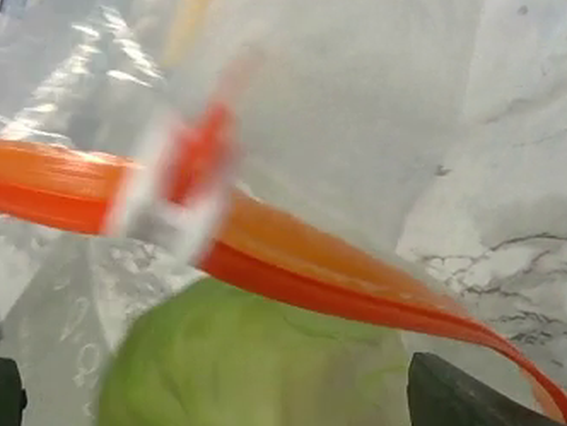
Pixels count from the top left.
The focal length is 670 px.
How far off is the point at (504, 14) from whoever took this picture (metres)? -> 0.339 m
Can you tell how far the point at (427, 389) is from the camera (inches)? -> 5.1 in
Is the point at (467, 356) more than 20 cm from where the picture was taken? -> yes
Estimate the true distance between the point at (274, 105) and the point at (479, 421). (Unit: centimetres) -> 33.3 cm
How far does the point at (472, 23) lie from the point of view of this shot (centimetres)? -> 34.8 cm
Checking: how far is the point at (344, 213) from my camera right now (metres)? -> 0.374 m
